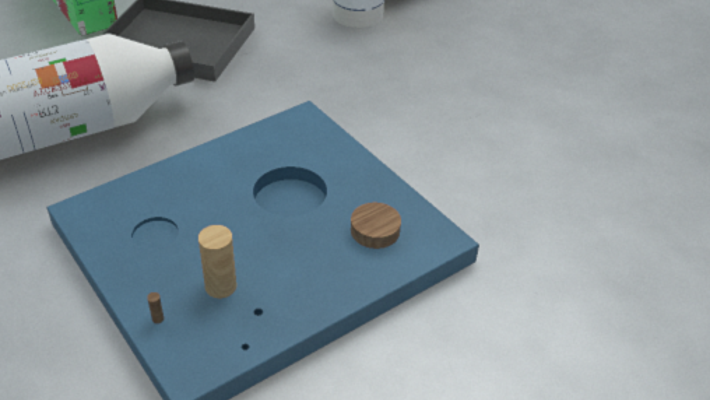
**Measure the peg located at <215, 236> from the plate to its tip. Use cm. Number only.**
4

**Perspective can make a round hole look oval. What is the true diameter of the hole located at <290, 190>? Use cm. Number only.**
5

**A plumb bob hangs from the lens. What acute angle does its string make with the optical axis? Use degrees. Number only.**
48

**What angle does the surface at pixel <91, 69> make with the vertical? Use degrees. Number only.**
53

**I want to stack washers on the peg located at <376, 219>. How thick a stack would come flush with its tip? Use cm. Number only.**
1

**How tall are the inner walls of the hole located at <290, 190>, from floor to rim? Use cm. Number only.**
1

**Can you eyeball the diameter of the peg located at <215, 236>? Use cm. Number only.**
2

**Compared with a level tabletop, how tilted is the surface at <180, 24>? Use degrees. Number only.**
0

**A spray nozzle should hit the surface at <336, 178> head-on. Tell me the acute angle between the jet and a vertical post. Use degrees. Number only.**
0

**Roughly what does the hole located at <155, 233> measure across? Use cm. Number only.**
3

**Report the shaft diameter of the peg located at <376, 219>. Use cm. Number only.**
3

